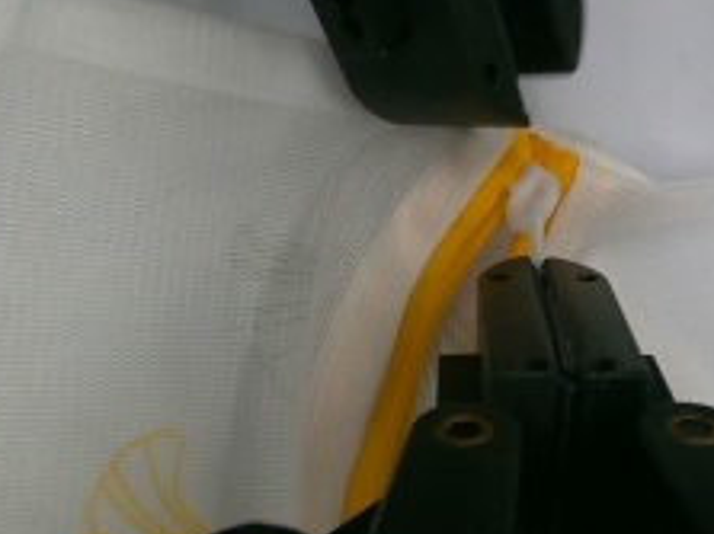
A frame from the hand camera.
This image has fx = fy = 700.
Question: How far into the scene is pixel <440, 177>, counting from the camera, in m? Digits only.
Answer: 0.133

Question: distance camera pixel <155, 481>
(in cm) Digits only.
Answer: 11.1

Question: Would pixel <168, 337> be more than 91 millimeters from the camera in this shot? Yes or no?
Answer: yes

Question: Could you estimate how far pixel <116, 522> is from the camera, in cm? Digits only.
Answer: 10.9

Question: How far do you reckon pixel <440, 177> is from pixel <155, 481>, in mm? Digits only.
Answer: 71

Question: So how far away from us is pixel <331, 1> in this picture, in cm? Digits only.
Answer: 9.1

